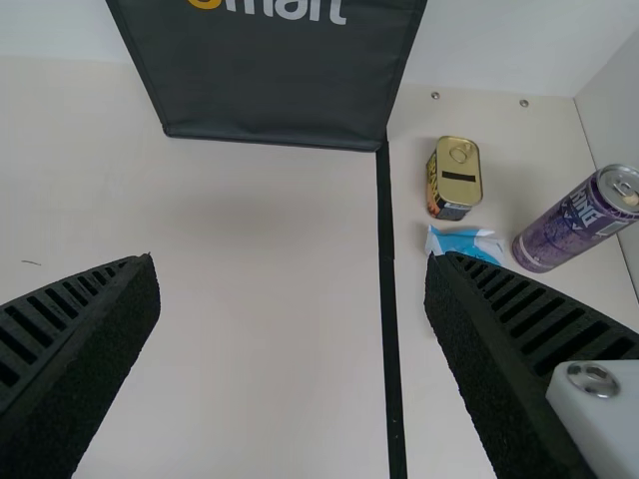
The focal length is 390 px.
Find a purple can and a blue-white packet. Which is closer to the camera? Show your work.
Purple can: at (573, 222), depth ≈ 38.5 cm
Blue-white packet: at (467, 242), depth ≈ 43.7 cm
Comparison: 38.5 < 43.7
Closer to the camera: purple can
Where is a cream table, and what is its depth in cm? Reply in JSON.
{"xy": [270, 349], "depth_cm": 41.7}
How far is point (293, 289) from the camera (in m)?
0.45
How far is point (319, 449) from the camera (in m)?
0.38
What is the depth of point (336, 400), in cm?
40.0
